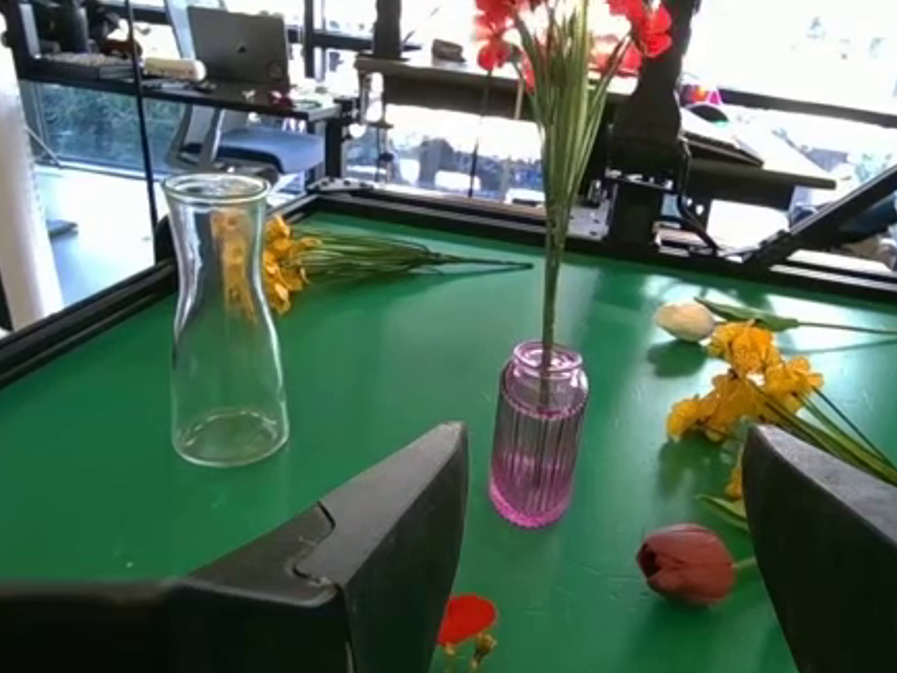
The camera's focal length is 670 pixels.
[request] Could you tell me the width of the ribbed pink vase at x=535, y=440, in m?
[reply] roughly 0.039m
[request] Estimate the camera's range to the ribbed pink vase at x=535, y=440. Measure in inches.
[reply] roughly 11.9in
